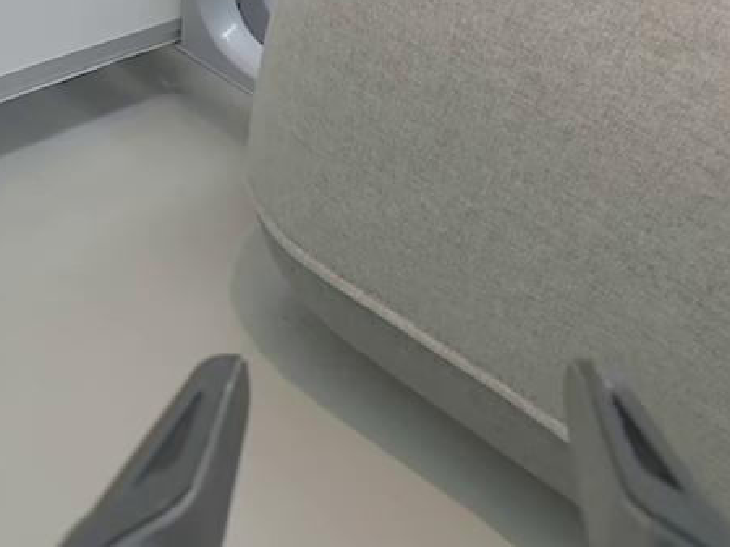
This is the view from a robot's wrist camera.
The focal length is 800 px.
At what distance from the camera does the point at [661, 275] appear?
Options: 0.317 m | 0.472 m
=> 0.317 m
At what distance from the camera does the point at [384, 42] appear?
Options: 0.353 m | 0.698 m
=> 0.353 m
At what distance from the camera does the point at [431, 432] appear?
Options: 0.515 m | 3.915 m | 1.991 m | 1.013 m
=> 0.515 m
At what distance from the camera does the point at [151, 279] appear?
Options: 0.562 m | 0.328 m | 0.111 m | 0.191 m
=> 0.562 m
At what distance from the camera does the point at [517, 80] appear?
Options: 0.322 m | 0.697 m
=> 0.322 m
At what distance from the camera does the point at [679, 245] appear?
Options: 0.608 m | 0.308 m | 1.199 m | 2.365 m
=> 0.308 m
